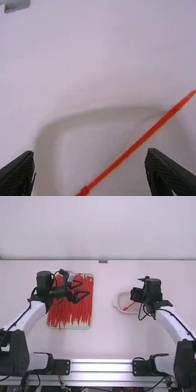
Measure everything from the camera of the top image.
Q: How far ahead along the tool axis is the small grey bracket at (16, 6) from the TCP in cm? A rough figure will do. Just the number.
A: 34
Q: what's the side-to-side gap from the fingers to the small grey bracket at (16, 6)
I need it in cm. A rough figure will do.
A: 17 left
